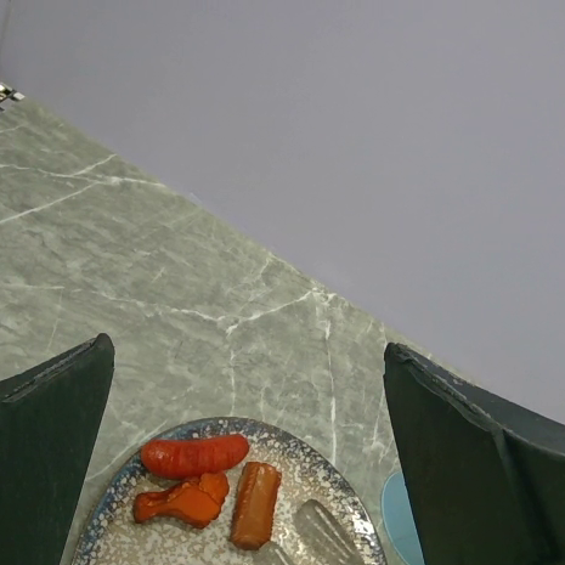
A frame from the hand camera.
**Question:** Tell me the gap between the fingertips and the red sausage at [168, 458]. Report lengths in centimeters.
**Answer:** About 23.5 centimeters from the red sausage at [168, 458].

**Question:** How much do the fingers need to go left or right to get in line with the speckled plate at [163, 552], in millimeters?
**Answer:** Roughly 67 millimeters left for the speckled plate at [163, 552].

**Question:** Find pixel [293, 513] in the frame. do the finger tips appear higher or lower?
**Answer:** In the frame, the finger tips appear higher than pixel [293, 513].

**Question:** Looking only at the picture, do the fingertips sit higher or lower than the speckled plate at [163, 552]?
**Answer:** In the picture, the fingertips appear higher than the speckled plate at [163, 552].

